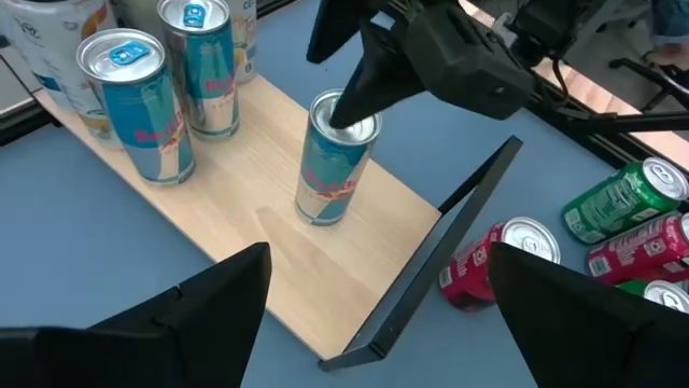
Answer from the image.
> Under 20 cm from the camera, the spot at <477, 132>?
No
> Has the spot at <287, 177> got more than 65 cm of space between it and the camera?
No
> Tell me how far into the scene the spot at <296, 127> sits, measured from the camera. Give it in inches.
Approximately 15.7 in
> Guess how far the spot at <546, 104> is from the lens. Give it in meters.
Approximately 0.571 m
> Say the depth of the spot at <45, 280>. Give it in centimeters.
Approximately 30.8 cm
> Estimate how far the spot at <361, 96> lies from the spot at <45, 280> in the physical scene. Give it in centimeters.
Approximately 32.6 cm
